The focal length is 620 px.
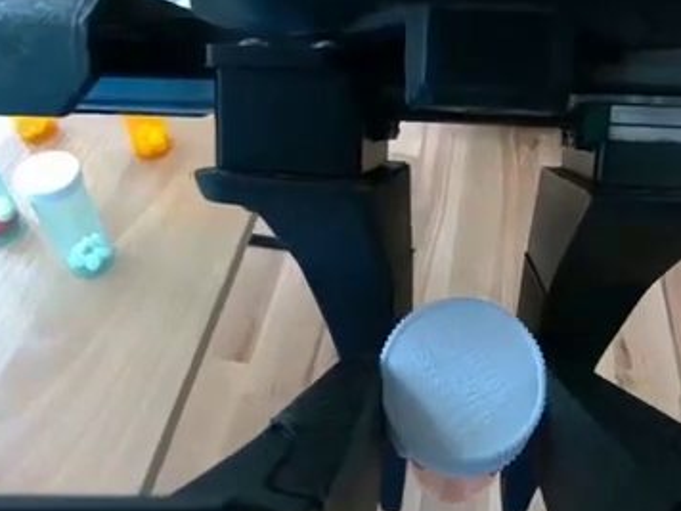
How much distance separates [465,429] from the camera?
0.09 metres

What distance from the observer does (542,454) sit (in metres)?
0.09

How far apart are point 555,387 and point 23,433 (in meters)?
0.25

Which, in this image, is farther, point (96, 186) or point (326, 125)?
point (96, 186)

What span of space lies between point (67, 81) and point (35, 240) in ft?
0.90

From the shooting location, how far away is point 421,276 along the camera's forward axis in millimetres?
498

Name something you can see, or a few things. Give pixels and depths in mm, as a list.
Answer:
- white cap (461, 385): 89 mm

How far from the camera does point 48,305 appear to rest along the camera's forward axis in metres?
0.31

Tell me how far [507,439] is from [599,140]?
0.05m

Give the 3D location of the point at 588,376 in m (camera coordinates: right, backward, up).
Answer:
(0.037, -0.088, -0.018)

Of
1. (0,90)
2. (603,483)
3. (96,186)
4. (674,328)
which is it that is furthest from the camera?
(674,328)

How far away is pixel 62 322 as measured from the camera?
0.30m

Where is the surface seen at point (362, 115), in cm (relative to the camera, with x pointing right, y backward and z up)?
(0.4, -10.2, 2.3)

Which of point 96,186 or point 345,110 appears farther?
point 96,186

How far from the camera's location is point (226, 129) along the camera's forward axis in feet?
0.34

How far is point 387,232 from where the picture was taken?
10.8cm

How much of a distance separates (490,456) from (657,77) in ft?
0.22

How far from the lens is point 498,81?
85 millimetres
